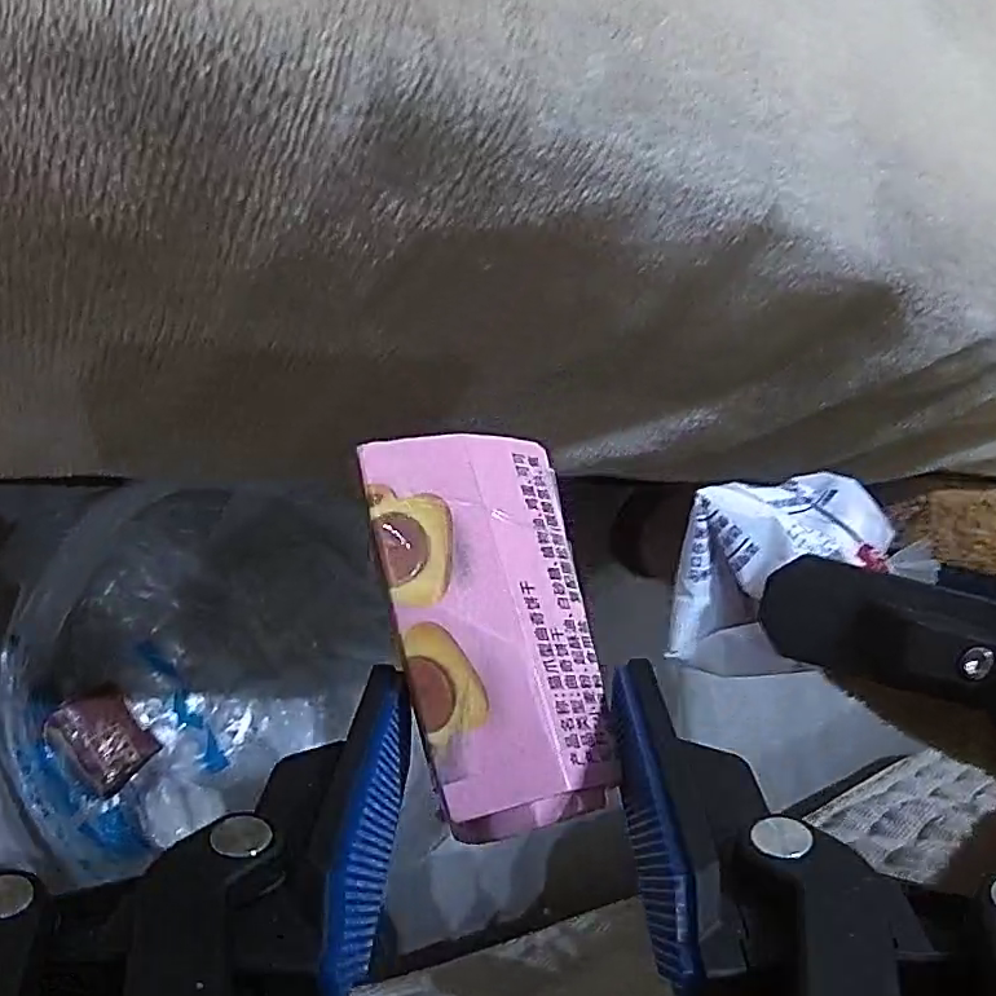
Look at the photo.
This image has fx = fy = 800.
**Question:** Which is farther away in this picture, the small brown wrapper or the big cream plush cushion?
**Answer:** The small brown wrapper

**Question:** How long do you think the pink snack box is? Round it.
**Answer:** Around 6 centimetres

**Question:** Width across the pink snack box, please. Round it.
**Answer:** Around 3 centimetres

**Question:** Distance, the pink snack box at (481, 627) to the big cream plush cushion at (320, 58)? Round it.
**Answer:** Around 8 centimetres

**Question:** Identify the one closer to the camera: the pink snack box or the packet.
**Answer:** The pink snack box

